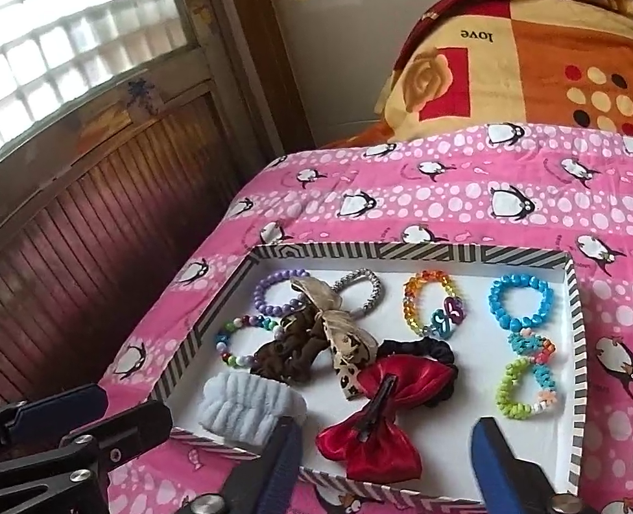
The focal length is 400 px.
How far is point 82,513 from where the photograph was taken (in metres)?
0.079

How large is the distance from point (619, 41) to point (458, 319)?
1.960 ft

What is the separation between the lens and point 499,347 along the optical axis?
0.924 feet

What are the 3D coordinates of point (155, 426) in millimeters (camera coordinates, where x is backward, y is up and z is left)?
(-146, -66, 69)

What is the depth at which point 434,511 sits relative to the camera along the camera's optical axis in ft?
0.653

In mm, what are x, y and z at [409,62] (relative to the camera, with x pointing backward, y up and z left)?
(-663, 365, -154)

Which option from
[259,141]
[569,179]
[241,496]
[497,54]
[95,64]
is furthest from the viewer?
[259,141]

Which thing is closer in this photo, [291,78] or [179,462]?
[179,462]

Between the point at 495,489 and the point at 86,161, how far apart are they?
0.616m

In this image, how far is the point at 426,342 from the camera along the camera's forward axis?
0.296 metres

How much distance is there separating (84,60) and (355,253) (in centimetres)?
51.9

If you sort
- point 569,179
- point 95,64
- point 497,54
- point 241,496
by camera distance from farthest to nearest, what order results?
point 497,54
point 95,64
point 569,179
point 241,496

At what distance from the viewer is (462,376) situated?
272 mm

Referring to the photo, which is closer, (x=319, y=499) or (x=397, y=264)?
(x=319, y=499)

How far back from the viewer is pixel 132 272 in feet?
2.004

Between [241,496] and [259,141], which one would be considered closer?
[241,496]

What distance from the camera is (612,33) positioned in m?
0.468

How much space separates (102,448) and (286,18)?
3.045ft

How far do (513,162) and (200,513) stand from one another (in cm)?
51.1

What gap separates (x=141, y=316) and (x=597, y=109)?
78.8 centimetres

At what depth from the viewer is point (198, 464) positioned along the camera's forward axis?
0.282m

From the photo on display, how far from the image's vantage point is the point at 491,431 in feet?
0.315

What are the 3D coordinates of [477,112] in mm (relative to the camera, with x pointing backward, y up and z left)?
(-542, 227, -230)
